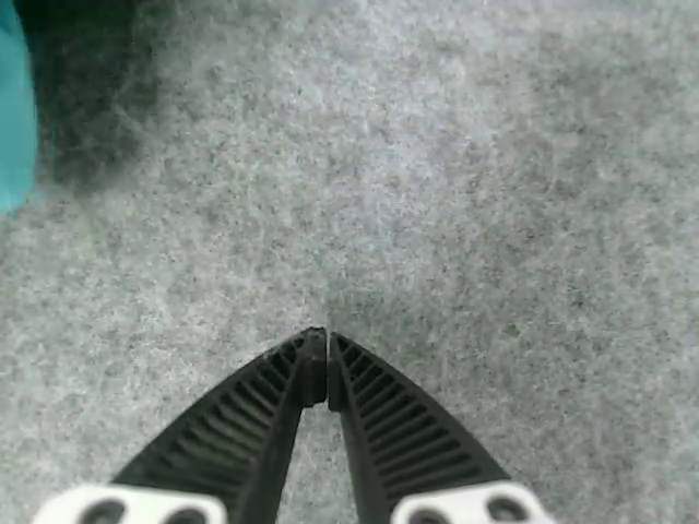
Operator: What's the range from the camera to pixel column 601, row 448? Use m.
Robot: approximately 0.13 m
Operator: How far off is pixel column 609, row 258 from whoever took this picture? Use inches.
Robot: approximately 5 in
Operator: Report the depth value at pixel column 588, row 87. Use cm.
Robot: approximately 14 cm
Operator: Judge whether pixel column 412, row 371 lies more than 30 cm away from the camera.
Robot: no
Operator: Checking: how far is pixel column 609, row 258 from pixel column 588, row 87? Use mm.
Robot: approximately 49 mm
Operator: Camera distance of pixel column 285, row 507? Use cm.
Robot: approximately 13 cm
